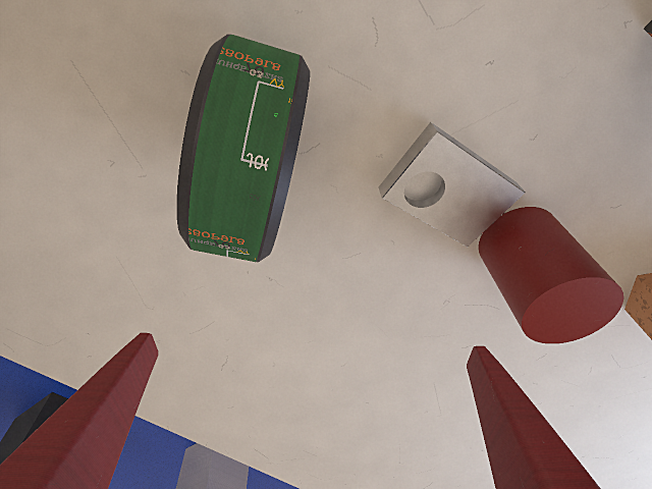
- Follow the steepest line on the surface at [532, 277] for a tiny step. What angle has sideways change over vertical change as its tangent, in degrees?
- 0 deg.
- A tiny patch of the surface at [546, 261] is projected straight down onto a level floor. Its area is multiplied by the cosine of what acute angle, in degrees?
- 90 deg.
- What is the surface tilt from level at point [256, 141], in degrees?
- 32 deg.
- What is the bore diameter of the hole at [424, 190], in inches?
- 0.9 in.
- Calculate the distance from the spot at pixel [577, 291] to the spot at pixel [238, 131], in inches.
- 6.8 in.
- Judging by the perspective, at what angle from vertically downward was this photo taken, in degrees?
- 37 deg.
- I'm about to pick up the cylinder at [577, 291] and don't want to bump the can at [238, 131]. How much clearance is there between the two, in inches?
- 5.2 in.
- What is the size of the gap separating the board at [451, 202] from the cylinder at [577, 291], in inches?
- 0.4 in.
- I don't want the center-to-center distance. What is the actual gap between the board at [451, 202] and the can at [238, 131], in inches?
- 2.2 in.
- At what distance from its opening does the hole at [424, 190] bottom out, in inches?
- 0.3 in.
